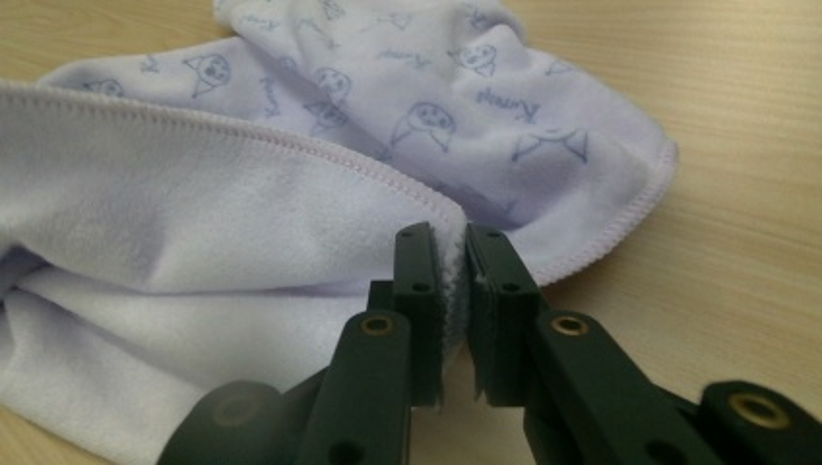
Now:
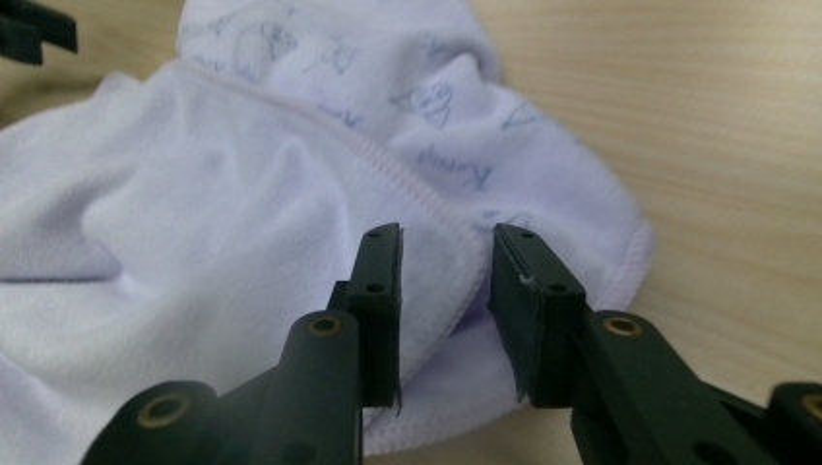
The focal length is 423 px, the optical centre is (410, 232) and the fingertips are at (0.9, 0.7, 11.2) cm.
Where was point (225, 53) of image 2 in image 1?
[280, 14]
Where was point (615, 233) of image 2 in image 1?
[647, 144]
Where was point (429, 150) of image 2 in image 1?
[486, 91]
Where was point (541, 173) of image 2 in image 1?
[580, 108]
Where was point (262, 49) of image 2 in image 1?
[318, 9]
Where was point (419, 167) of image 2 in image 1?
[478, 105]
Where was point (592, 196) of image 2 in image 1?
[626, 121]
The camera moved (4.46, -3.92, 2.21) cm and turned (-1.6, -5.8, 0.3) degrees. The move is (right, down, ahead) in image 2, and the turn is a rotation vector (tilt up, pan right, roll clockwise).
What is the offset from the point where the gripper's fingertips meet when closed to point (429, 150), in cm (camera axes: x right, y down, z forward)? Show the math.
In image 1: (486, 91)
Lens distortion: small
With the camera's turn undone = (486, 91) rotated by (1.6, 5.8, -0.3) degrees = (531, 74)
Shift in x = 531 − 429 = 102 px
Pixels from centre = 531 − 410 = 121 px
Depth = (focal length × move right − pixels from centre × move ahead) ÷ shift = (423 × 4.46 − 121 × 2.21) ÷ 102 = (1886.58 − 267.41) ÷ 102 = 1619.17 ÷ 102 = 15.9 cm
Right of the camera = (x − centre x) × depth ÷ focal length = (429 − 410) × 15.9 ÷ 423 = 0.7 cm
Down from the camera = (y − centre y) × depth ÷ focal length = (150 − 232) × 15.9 ÷ 423 = -3.1 cm
Offset = (right, down, depth) − fingertips = (0.7, -3.1, 15.9) − (0.9, 0.7, 11.2) = (-0.2, -3.8, 4.7) cm
If I closed now, would that point be between the fingertips? no
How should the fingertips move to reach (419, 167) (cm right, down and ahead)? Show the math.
In image 1: (478, 105)
Lens distortion: small
With the camera's turn undone = (478, 105) rotated by (1.6, 5.8, -0.3) degrees = (523, 89)
Shift in x = 523 − 419 = 104 px
Pixels from centre = 523 − 410 = 113 px
Depth = (focal length × move right − pixels from centre × move ahead) ÷ shift = (423 × 4.46 − 113 × 2.21) ÷ 104 = (1886.58 − 249.73) ÷ 104 = 1636.85 ÷ 104 = 15.7 cm
Right of the camera = (x − centre x) × depth ÷ focal length = (419 − 410) × 15.7 ÷ 423 = 0.3 cm
Down from the camera = (y − centre y) × depth ÷ focal length = (167 − 232) × 15.7 ÷ 423 = -2.4 cm
Offset = (right, down, depth) − fingertips = (0.3, -2.4, 15.7) − (0.9, 0.7, 11.2) = (-0.6, -3.1, 4.5) cm
If I closed now, would that point be between the fingertips? no
